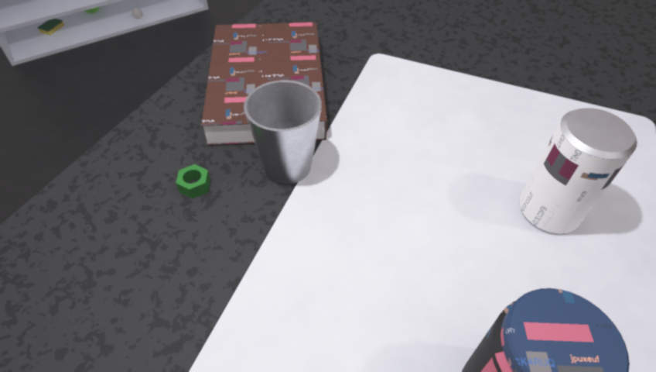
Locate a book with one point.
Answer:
[254, 67]

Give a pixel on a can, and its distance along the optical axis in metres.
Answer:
(576, 169), 0.423 metres

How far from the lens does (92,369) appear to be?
40.0 centimetres

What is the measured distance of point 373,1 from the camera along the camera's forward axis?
801mm

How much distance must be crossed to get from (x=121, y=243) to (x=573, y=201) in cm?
45.2

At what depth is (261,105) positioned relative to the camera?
508 millimetres

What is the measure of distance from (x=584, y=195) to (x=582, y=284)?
8.9cm

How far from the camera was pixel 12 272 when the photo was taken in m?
0.46

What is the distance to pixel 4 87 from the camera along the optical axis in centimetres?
174.1

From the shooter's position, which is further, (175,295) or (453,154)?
(453,154)

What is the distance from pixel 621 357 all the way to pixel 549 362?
4.5cm

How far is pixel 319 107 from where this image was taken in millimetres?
477

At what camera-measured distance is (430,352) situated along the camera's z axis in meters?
0.41

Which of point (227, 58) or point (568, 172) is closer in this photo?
point (568, 172)

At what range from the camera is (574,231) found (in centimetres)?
49.7

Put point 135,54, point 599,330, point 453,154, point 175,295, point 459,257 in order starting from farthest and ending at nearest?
point 135,54, point 453,154, point 459,257, point 175,295, point 599,330

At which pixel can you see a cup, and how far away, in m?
[280,112], 0.528 m

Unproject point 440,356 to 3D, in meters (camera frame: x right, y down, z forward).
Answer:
(0.099, 0.149, 0.409)

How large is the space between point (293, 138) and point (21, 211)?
1.016ft

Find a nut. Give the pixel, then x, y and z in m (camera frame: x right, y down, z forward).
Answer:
(192, 175), at (-0.155, -0.012, 0.533)

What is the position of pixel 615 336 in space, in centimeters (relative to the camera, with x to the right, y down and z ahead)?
(18.1, 9.5, 29.4)
